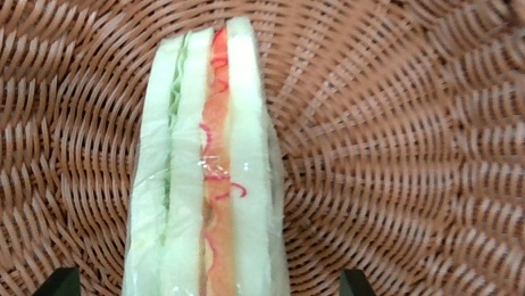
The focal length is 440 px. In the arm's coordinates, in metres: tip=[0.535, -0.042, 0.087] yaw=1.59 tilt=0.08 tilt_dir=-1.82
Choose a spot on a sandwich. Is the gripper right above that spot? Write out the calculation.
Sandwich: pixel (203, 231)
Spot straight below the gripper: (213, 275)
Offset right in the image ~ -0.001 m
Offset up in the image ~ 0.023 m
Image right, in the arm's axes = (cos(yaw), sin(yaw)) = (cos(1.59), sin(1.59)) = (-0.019, 1.000)
Image up, in the arm's axes = (-sin(yaw), cos(yaw)) = (-1.000, -0.019)
Move = offset right * image right + offset up * image up = -0.001 * (-0.019, 1.000) + 0.023 * (-1.000, -0.019) = (-0.023, -0.001) m
Target = tip + move = (0.535, -0.042) + (-0.023, -0.001) = (0.512, -0.043) m
Length of the move = sqrt((-0.023)**2 + (-0.001)**2) = 0.023 m
Lined up (within 0.02 m)? 0.023 >= 0.02, so no
